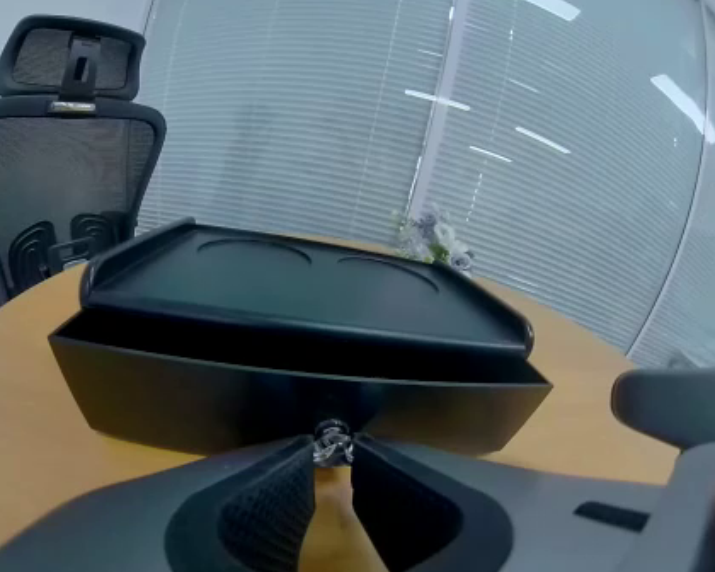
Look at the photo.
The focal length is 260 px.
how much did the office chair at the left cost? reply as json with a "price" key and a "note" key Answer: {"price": null, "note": "can't tell the chair's price from the photo"}
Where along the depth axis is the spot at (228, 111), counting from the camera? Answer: Somewhere near 66.2 centimetres.
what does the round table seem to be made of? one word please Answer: wood
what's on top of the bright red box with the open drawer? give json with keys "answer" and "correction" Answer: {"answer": "nothing is sitting on top of it", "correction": "the box with the open drawer is black, not bright red"}
